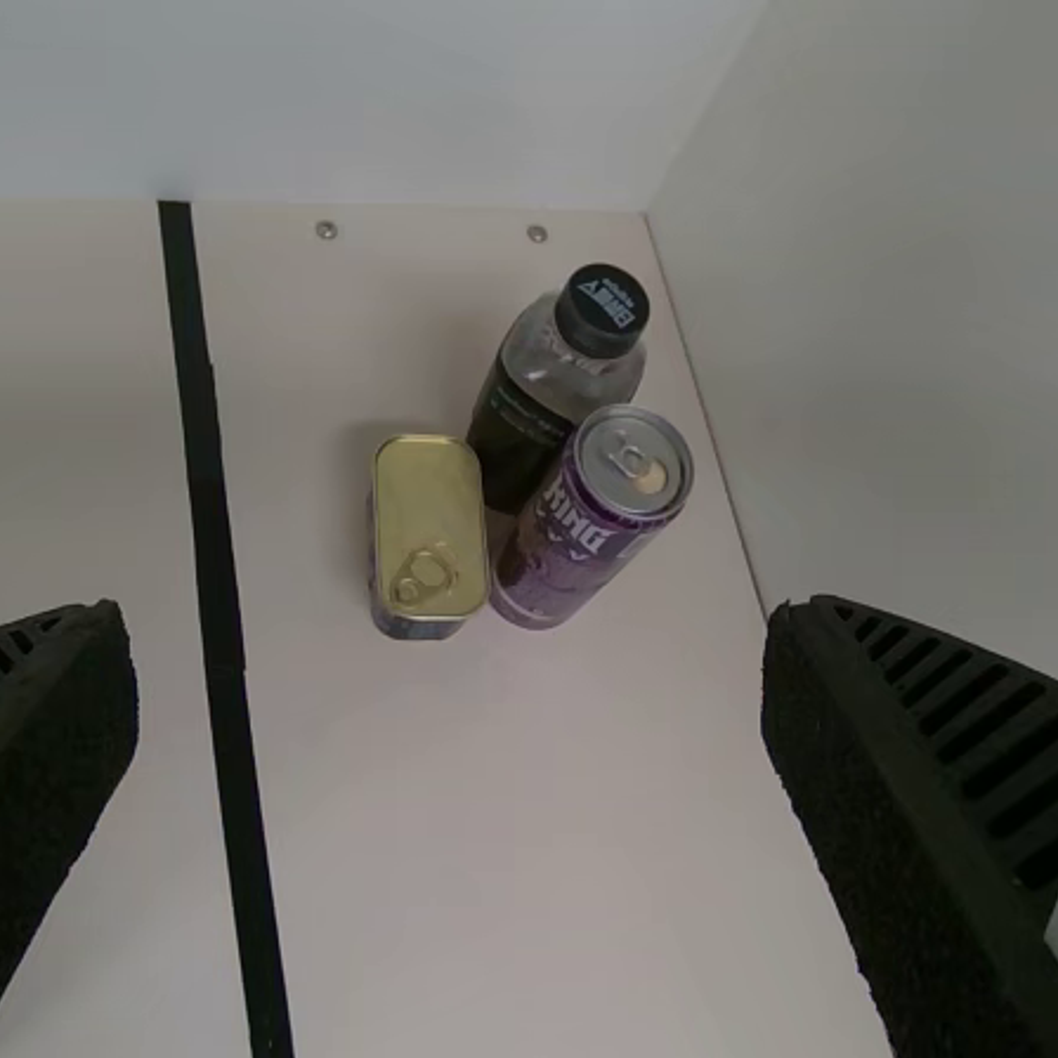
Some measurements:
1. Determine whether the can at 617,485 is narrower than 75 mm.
Yes.
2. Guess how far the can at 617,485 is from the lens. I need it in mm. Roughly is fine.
388 mm.
